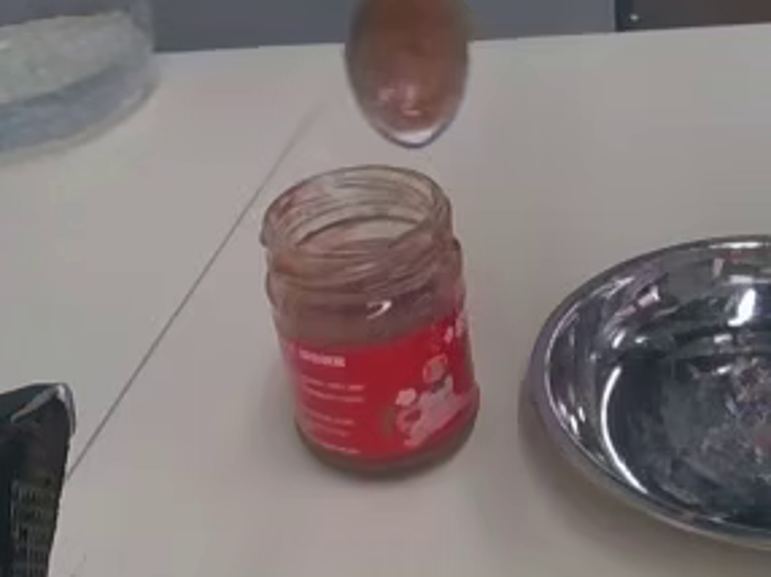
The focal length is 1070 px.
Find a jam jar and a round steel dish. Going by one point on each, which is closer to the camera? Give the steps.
Jam jar: at (365, 262), depth ~ 27.8 cm
Round steel dish: at (672, 368), depth ~ 32.7 cm
Compare the depths: 27.8 < 32.7
Answer: jam jar
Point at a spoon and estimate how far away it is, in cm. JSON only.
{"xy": [408, 52], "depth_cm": 23.4}
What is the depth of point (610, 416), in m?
0.313
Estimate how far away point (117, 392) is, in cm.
37.6
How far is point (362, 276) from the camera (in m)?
0.280
